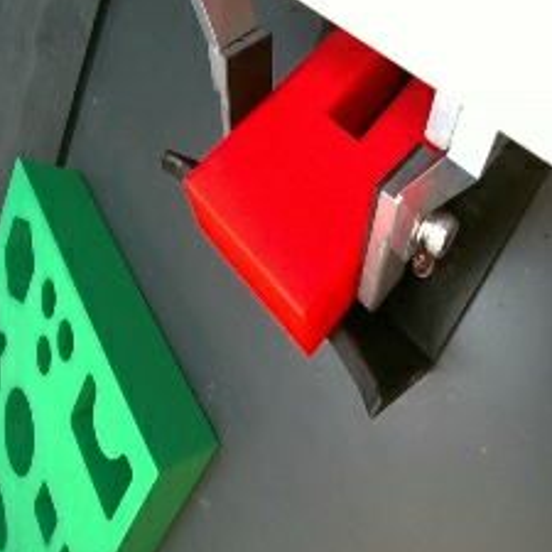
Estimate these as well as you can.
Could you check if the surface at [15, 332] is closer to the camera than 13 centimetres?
no
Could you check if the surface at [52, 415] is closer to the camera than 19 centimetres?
no
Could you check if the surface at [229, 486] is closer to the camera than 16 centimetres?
no
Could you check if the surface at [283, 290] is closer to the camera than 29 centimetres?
yes
